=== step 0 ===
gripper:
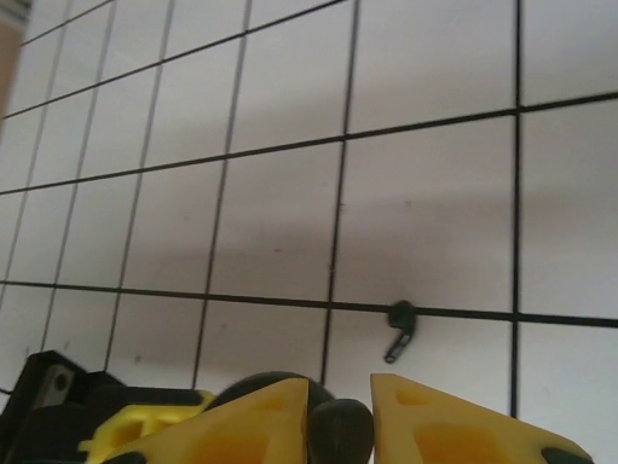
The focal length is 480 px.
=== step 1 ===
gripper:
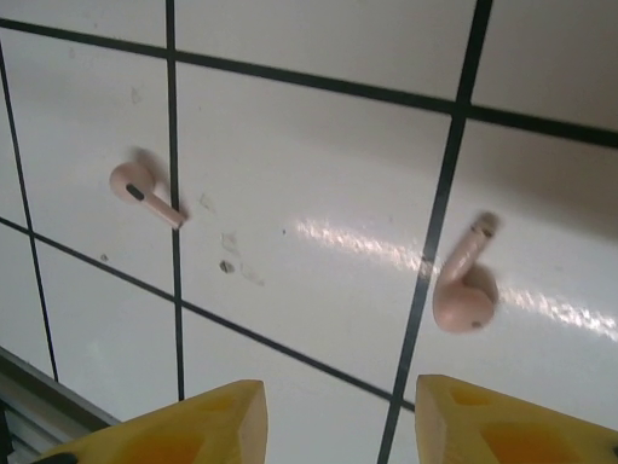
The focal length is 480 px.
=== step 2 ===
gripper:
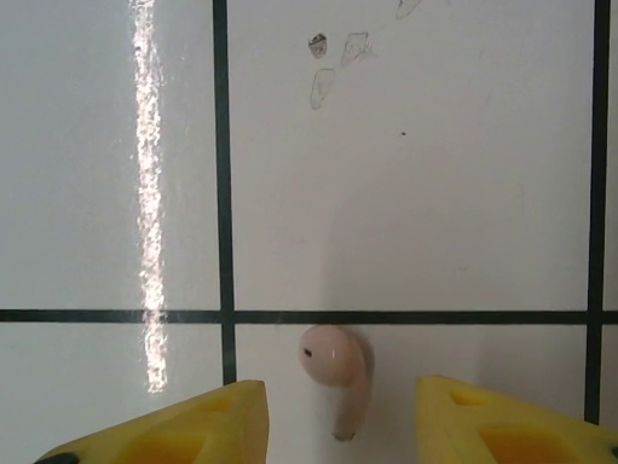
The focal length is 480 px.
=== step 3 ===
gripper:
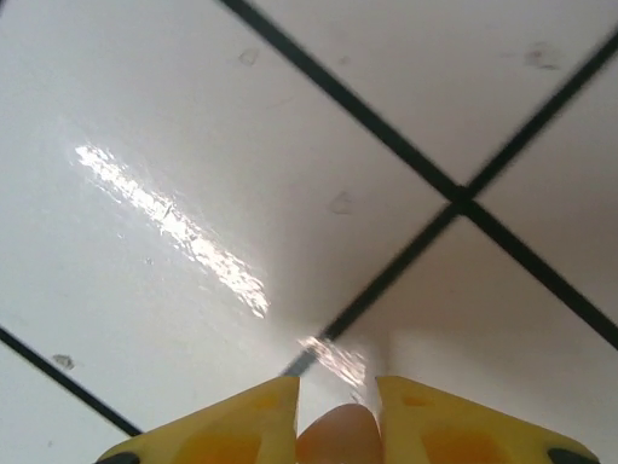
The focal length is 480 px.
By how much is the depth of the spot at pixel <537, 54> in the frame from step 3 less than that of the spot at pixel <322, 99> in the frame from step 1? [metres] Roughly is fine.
0.05 m
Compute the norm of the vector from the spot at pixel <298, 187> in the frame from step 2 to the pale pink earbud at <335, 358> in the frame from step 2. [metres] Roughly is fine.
approx. 0.05 m
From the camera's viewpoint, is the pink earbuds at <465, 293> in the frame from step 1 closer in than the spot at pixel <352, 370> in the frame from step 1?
yes
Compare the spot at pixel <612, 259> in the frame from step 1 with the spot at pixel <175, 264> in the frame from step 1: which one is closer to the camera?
the spot at pixel <612, 259> in the frame from step 1
